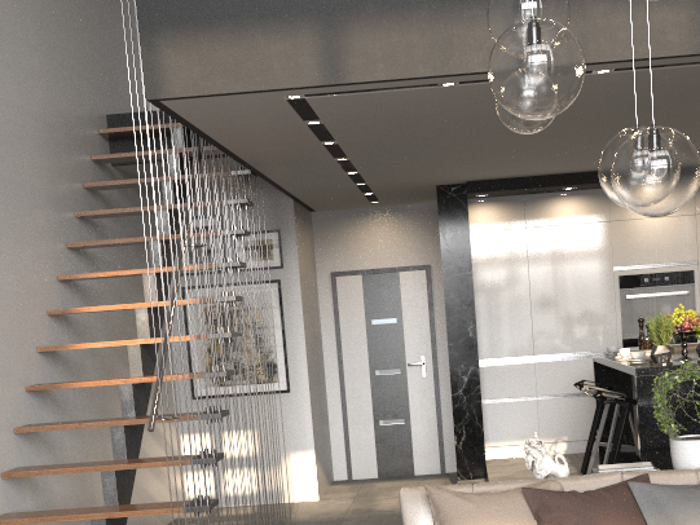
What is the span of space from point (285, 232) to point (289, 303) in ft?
2.02

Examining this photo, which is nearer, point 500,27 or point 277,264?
point 500,27

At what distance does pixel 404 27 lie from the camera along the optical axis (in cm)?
537

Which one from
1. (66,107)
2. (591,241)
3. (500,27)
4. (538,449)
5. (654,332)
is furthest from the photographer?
(591,241)

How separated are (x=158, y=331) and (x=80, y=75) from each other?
217 cm

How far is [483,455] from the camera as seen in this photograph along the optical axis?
377 inches

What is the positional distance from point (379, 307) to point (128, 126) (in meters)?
3.27

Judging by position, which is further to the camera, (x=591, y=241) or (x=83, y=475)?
(x=591, y=241)

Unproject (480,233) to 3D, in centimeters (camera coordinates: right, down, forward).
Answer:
(115, -25, 1001)

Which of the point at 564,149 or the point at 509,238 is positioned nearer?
the point at 564,149

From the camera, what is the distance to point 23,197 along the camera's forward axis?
7060 mm

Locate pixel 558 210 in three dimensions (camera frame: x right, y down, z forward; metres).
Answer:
(1.82, -0.45, 9.95)

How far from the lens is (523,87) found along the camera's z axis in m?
2.74

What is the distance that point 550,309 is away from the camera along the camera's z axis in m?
9.92

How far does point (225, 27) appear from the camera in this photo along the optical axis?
545 cm

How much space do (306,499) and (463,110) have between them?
15.7 ft

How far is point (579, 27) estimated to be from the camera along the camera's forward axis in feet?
17.4

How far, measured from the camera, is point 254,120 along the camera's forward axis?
20.3 feet

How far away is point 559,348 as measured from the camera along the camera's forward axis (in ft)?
32.5

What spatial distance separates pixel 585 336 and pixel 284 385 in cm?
269

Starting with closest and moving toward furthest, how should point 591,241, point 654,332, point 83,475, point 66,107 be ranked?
point 654,332 < point 83,475 < point 66,107 < point 591,241

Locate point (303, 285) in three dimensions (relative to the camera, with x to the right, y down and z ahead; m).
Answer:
(-0.41, 0.21, 10.21)

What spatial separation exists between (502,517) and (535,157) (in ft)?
14.1
